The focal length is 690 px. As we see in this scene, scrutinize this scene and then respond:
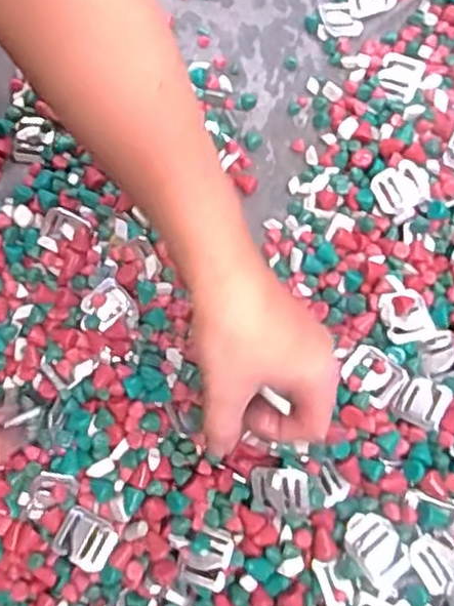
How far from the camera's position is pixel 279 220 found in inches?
20.10

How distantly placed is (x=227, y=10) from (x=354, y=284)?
23.2cm

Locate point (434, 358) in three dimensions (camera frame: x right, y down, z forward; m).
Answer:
(0.135, 0.034, 0.467)

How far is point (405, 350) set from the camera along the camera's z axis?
0.470 m

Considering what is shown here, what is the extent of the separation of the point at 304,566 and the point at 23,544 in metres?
0.179

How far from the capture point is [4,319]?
0.470 m

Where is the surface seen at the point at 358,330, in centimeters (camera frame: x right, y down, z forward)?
(8.7, 1.6, 47.1)

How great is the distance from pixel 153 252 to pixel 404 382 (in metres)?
0.187

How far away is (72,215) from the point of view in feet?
1.569

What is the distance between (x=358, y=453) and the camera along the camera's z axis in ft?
1.487

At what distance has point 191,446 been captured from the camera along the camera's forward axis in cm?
44.6

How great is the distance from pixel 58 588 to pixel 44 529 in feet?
0.121

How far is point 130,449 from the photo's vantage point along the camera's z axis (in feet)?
1.457

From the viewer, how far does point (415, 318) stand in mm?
466

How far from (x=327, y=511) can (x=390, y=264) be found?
0.556 ft

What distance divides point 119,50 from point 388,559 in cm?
32.8

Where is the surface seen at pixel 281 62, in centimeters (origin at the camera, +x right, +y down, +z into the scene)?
(4.1, -18.7, 52.0)

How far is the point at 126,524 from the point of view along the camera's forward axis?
1.442ft
